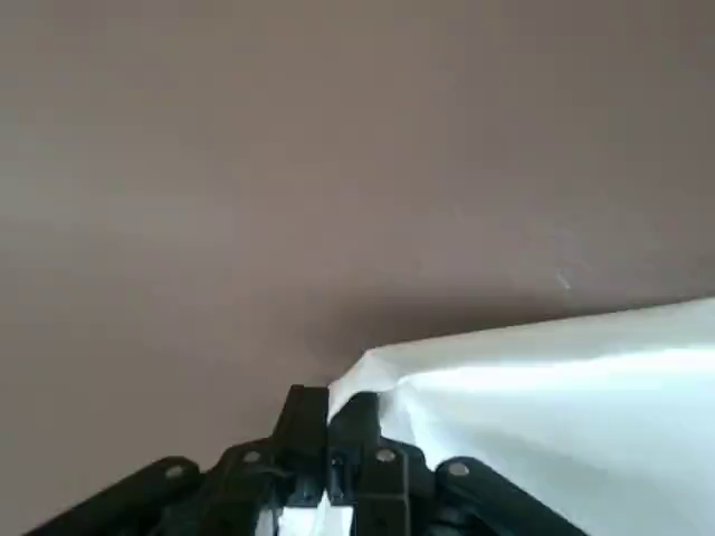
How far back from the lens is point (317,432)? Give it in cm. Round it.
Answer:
around 11cm
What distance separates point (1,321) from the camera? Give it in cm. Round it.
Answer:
around 28cm
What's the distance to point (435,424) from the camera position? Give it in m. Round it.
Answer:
around 0.17m
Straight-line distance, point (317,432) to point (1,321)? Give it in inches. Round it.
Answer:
around 11in
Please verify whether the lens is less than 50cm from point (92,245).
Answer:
yes
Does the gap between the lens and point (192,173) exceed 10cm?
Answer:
yes
